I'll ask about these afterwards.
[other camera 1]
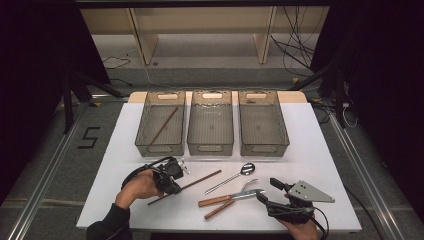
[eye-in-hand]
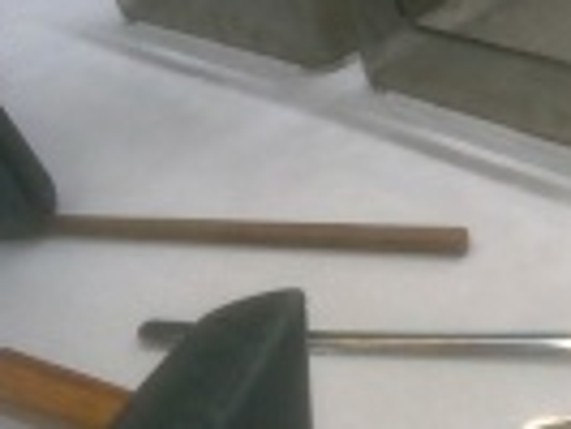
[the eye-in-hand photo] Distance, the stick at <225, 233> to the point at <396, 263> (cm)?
5.9

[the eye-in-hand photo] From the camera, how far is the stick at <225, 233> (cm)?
30.0

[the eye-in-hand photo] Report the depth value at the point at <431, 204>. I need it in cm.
29.1

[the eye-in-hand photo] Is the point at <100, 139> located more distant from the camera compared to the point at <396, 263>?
Yes.

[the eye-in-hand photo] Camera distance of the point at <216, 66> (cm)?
42.0

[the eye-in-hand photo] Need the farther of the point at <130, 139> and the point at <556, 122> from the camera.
point at <130, 139>

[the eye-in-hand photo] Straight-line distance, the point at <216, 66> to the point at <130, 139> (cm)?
6.3

